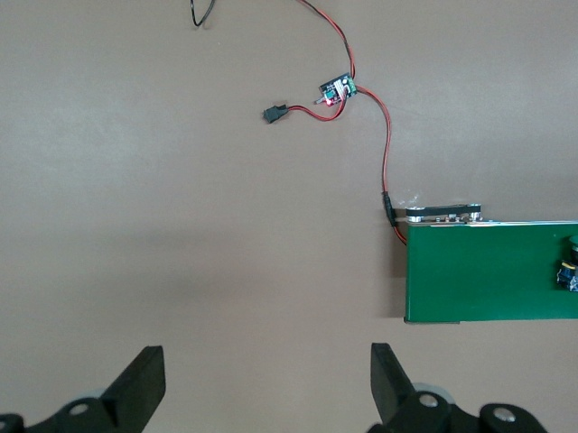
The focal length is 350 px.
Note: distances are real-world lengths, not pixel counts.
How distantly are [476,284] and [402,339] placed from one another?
0.167 m

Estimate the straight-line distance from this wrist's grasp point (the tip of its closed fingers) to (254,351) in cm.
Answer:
48.7

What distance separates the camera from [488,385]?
2.028 feet

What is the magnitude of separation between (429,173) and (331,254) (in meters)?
0.207

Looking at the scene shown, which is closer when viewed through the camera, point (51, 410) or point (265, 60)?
point (265, 60)

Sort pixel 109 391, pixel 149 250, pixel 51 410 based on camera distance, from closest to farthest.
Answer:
1. pixel 109 391
2. pixel 149 250
3. pixel 51 410

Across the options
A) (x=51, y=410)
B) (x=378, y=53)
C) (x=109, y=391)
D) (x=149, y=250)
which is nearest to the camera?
(x=109, y=391)

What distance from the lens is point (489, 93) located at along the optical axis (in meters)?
0.545

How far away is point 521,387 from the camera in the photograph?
0.617m

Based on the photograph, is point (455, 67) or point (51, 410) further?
point (51, 410)

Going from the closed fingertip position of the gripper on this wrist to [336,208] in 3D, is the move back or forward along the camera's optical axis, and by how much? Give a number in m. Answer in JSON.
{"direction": "forward", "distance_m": 0.413}

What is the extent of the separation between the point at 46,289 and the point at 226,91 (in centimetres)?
46.4

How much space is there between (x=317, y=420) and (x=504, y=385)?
340mm

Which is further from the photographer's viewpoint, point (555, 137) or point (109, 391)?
point (555, 137)

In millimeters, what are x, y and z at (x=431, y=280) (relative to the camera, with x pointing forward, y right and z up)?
(520, 208, -90)

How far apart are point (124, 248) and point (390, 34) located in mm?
555

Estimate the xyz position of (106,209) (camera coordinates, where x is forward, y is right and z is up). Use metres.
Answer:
(0.585, -0.312, 0.018)

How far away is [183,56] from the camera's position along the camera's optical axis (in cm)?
54.7

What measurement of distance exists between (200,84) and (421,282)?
46.0cm

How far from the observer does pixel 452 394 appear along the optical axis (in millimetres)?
622

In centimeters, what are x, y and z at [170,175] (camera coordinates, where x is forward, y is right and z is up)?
(57.5, -20.0, 7.4)

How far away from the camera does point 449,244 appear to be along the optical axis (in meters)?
0.511

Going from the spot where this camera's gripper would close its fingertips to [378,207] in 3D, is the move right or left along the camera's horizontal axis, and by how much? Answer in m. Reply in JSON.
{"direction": "right", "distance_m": 0.153}

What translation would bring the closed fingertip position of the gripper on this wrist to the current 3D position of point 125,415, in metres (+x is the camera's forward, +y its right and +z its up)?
(-0.048, -0.045, -0.003)

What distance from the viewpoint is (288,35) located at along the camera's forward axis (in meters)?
0.539

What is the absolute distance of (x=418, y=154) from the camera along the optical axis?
0.562 meters

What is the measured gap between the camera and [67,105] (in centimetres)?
56.1
